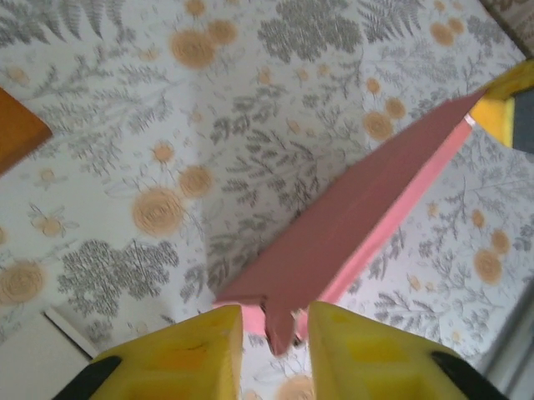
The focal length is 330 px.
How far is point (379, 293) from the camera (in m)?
0.315
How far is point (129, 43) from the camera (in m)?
0.308
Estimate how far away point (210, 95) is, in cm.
32.0
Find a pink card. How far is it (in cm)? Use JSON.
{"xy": [415, 162], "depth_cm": 18.6}
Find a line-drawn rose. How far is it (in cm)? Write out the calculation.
Pixel: (21, 279)
Endpoints: (22, 261), (22, 302)
Size in pixels = 302 - 261 = 41 px
True size: about 2.9 cm
Depth = focal length * true size / size in pixels = 330 * 2.9 / 41 = 23.3 cm
